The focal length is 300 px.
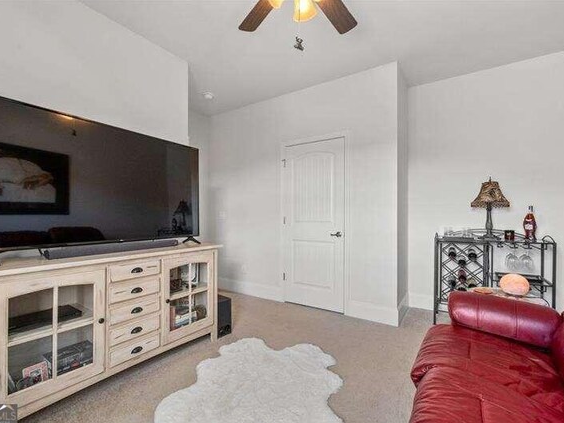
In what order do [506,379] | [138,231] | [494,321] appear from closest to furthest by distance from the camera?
1. [506,379]
2. [494,321]
3. [138,231]

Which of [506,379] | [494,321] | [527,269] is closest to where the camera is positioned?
[506,379]

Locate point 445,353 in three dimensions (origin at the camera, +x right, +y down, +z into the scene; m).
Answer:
(0.75, 0.65, 1.37)

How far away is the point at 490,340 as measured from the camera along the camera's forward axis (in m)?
1.52

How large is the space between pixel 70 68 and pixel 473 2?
292 centimetres

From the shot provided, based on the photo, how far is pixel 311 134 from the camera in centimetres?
352

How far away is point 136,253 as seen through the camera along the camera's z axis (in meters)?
1.98

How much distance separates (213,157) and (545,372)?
13.6ft

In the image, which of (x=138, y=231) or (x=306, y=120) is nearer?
(x=138, y=231)

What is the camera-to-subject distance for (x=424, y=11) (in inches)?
88.3

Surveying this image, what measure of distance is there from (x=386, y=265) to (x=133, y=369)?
2.41 m

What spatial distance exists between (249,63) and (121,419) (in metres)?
3.03

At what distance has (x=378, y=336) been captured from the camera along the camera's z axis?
106 inches

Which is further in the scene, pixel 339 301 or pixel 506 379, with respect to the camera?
pixel 339 301

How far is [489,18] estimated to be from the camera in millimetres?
2325

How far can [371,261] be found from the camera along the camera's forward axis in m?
3.15

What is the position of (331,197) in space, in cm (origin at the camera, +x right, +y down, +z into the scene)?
(56, -16, 339)

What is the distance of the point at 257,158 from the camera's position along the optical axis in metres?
3.99

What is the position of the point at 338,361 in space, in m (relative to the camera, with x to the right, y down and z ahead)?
(0.42, 1.12, 2.22)

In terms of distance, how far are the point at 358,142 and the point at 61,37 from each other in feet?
8.80

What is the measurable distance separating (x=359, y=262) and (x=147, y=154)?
233cm

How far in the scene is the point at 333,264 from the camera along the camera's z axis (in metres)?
3.37
